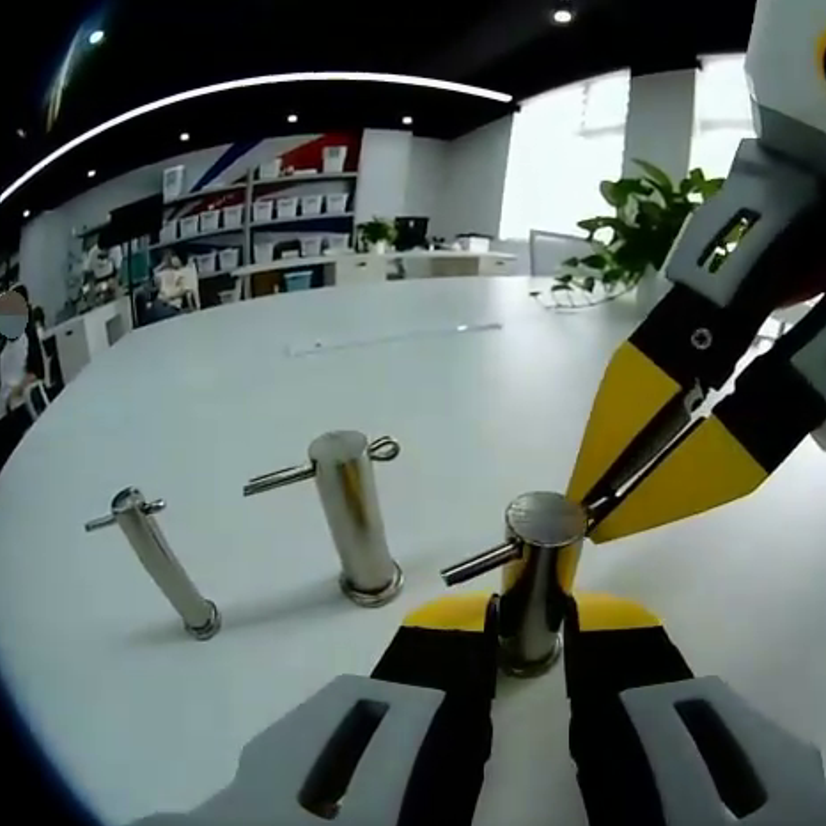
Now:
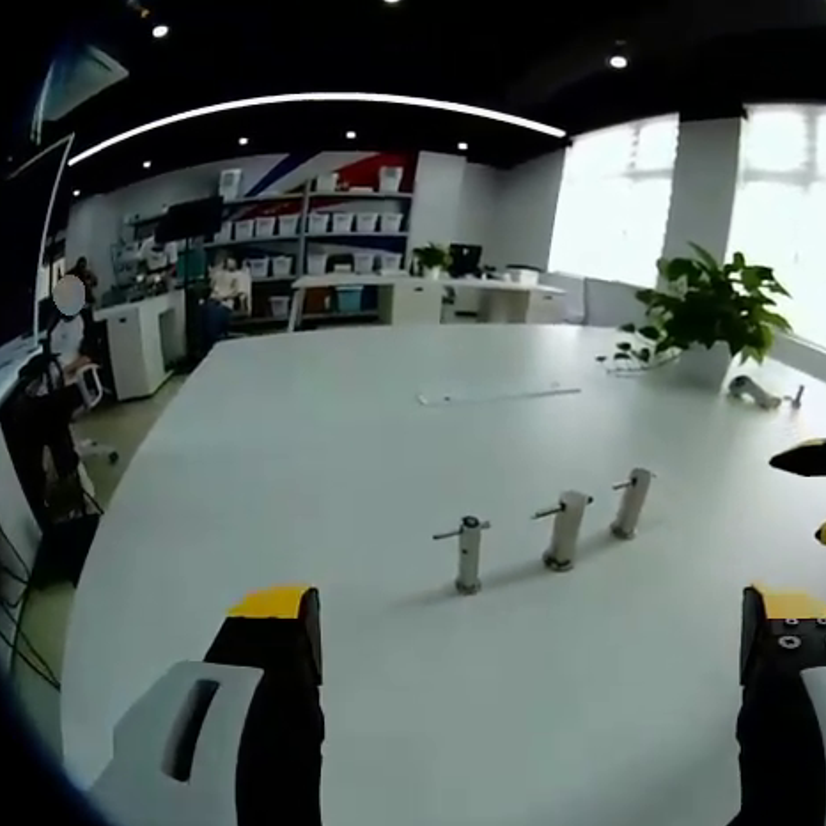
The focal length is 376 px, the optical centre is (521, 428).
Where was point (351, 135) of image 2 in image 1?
[293, 119]
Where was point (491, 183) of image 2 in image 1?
[439, 155]
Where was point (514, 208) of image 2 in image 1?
[463, 178]
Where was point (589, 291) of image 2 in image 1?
[534, 243]
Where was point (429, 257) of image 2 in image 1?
[374, 232]
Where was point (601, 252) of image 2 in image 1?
[554, 214]
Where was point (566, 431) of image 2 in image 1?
[465, 368]
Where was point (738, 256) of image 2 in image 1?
[696, 172]
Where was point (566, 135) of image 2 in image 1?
[513, 100]
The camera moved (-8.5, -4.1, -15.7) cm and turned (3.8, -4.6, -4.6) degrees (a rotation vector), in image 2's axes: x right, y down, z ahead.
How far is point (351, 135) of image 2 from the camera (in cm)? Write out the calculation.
Match in image 1: (293, 119)
Lens distortion: too large to triangulate
Estimated depth ≈ 365.9 cm
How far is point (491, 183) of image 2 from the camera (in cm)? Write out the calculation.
Match in image 1: (439, 155)
Lens distortion: too large to triangulate
Estimated depth ≈ 506.9 cm
